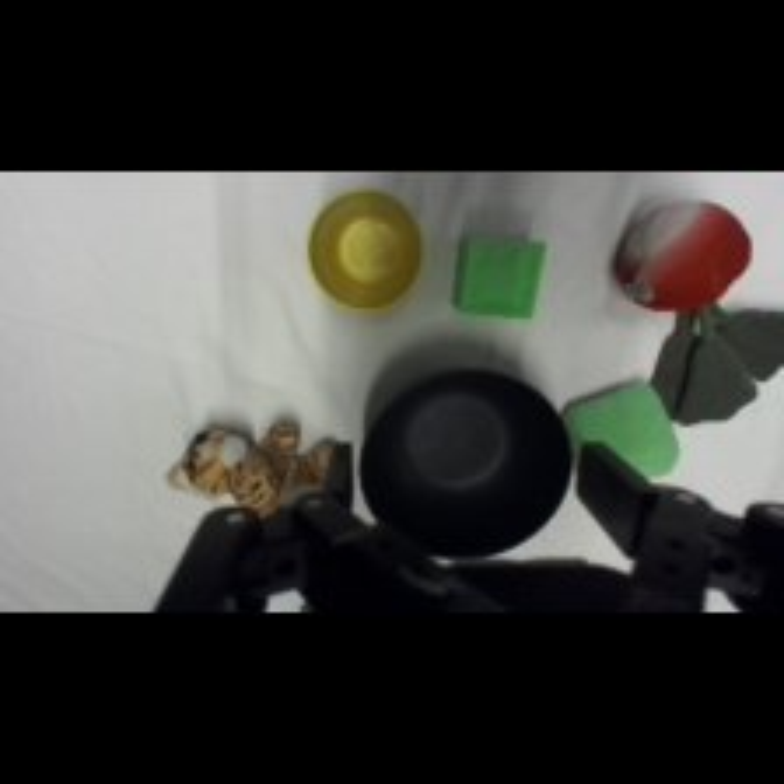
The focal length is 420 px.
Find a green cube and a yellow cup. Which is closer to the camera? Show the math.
Green cube: at (498, 274), depth ≈ 31.5 cm
Yellow cup: at (365, 250), depth ≈ 35.7 cm
Compare the depths: 31.5 < 35.7
Answer: green cube
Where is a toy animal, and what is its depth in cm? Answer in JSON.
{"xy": [250, 467], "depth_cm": 37.8}
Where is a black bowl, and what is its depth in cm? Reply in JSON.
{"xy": [467, 460], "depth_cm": 41.4}
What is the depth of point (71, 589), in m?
0.486
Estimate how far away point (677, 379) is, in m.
0.377
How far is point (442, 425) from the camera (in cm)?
40.3
